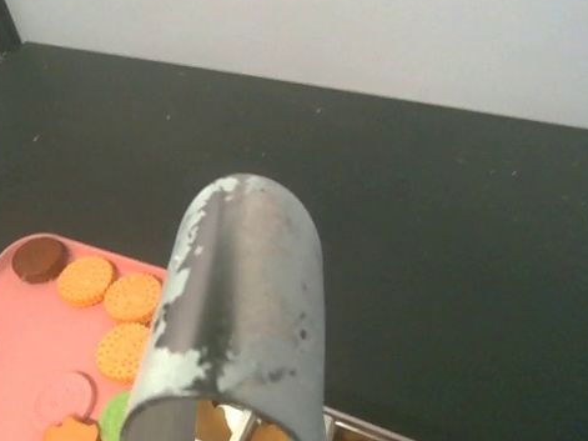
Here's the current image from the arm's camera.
Q: Hey, can you tell me if the plain dark brown cookie is narrower than 0.8 inches? True or false?
A: false
Q: State which way the plain dark brown cookie must move sideways for it to be horizontally centred in the photo.
A: right
